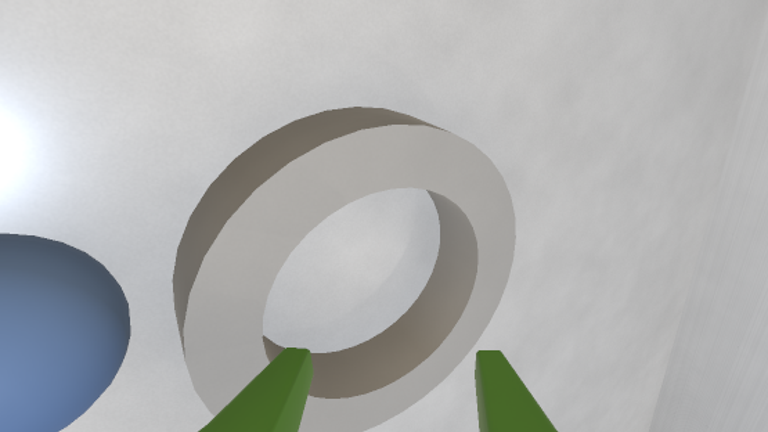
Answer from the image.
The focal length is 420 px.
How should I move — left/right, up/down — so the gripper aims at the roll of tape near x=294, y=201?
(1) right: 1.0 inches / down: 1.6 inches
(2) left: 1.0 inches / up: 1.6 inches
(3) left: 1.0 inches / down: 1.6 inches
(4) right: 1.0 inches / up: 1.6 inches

2

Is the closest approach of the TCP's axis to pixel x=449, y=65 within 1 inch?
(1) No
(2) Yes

1

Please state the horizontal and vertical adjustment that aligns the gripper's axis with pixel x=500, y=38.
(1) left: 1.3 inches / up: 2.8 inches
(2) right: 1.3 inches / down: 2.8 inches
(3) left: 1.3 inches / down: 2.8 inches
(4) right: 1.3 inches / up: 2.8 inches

4

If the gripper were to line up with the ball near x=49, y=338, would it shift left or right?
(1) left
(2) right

1

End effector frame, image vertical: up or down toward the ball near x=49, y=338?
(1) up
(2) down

1

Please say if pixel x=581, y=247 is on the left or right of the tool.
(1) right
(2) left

1

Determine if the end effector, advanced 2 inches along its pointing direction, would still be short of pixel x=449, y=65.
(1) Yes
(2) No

1

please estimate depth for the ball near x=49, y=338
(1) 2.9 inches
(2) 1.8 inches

1

